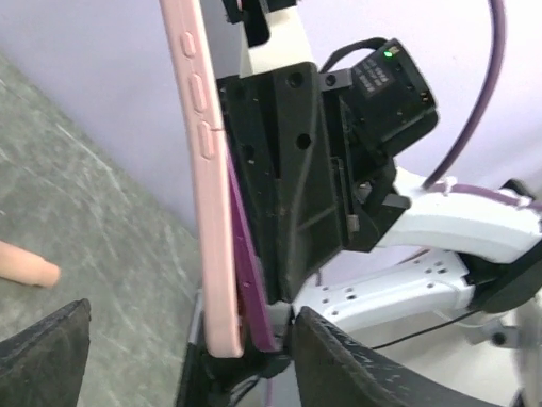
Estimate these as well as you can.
The distance from the camera to the pink-cased phone comes out to 13.9 cm.
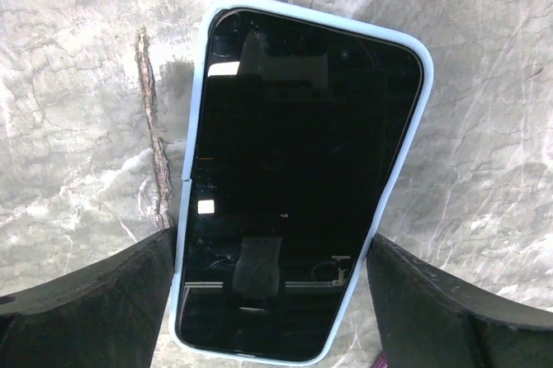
The distance from the camera to the phone at [312, 82] comes out to 11.7 cm.
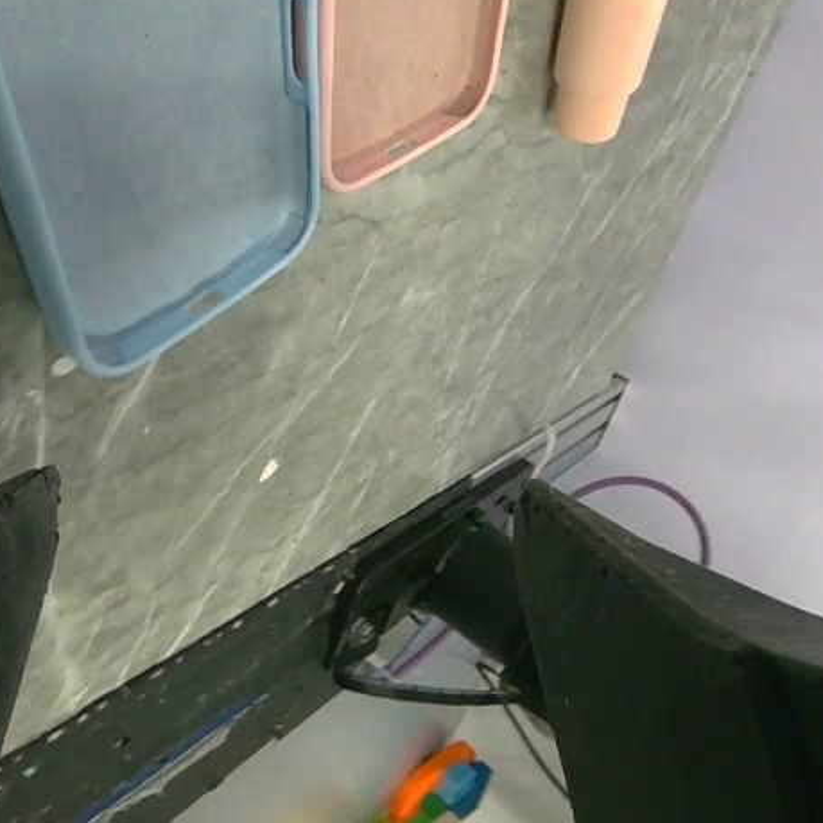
The distance from the camera to the pink case at [415, 15] comes out to 20.2 cm.
